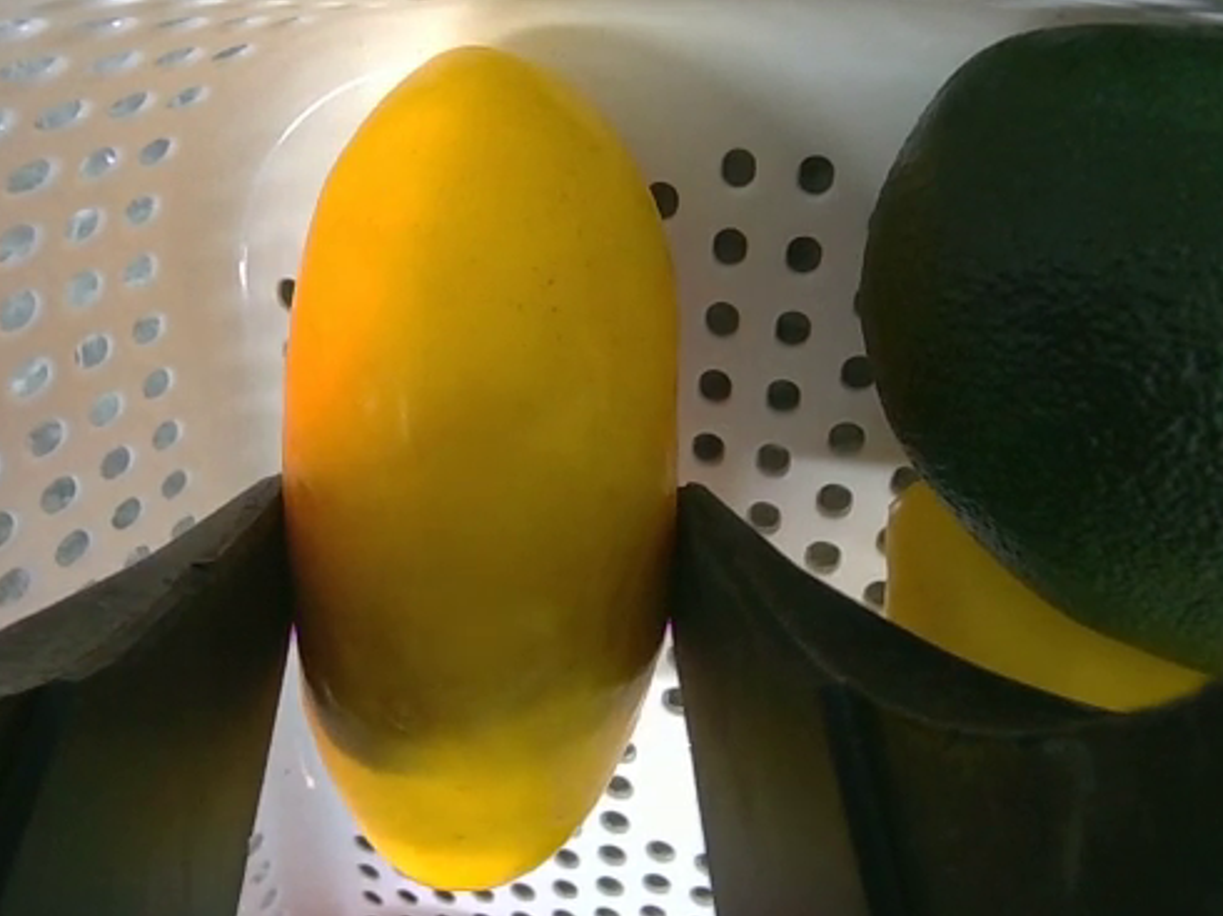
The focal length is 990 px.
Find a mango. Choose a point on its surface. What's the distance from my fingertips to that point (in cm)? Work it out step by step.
Where the fingertips would meet: pixel (481, 503), depth ~ 14.9 cm
Mango: pixel (482, 460), depth ~ 10.7 cm
Forward = object depth - fingertip depth = 10.7 - 14.9 = -4.2 cm
Right of the fingertips ~ 0.2 cm
Down from the fingertips ~ -1.0 cm
Distance = sqrt(forward**2 + right**2 + down**2) = sqrt((-4.2)**2 + 0.2**2 + (-1.0)**2) = 4.3 cm
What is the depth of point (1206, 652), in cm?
9.3
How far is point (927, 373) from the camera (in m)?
0.096
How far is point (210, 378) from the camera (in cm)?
18.0
